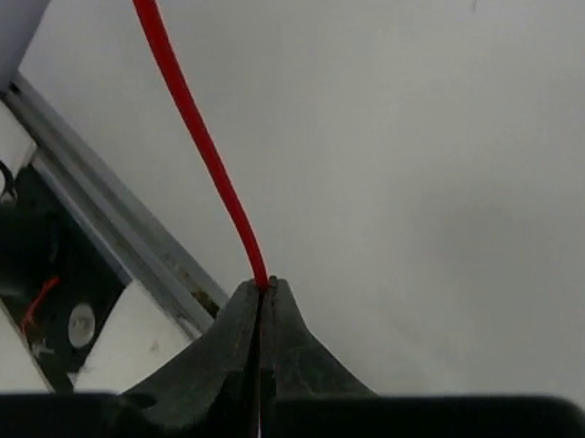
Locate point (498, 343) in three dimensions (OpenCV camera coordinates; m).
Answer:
(0.075, 0.045, 0.206)

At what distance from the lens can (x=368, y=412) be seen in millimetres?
33

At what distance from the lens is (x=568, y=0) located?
21.9 centimetres

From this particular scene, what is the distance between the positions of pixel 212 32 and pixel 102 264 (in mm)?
167

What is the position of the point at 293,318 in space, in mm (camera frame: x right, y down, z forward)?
(0, 20, 115)

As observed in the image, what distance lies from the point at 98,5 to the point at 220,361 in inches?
18.16

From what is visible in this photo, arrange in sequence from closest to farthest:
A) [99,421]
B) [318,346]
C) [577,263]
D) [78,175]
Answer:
[99,421]
[318,346]
[577,263]
[78,175]

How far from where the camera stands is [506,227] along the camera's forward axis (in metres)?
0.214

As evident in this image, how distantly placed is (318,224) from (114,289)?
0.520 feet

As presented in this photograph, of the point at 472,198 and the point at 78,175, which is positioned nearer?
the point at 472,198

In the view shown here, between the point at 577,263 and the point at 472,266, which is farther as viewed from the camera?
the point at 472,266

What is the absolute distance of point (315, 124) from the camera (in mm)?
288

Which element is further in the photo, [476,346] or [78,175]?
[78,175]

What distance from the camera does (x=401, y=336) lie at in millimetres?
231

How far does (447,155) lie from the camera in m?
0.237

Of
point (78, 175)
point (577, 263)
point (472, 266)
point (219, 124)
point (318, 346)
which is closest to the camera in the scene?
point (318, 346)

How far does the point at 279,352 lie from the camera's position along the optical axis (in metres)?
0.095

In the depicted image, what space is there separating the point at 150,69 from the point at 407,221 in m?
0.242

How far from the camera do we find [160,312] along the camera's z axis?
33.0cm

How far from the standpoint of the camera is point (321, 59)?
0.295m

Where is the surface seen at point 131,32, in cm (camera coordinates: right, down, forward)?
(-12.2, -14.2, 42.9)

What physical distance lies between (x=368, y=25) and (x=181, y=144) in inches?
5.51
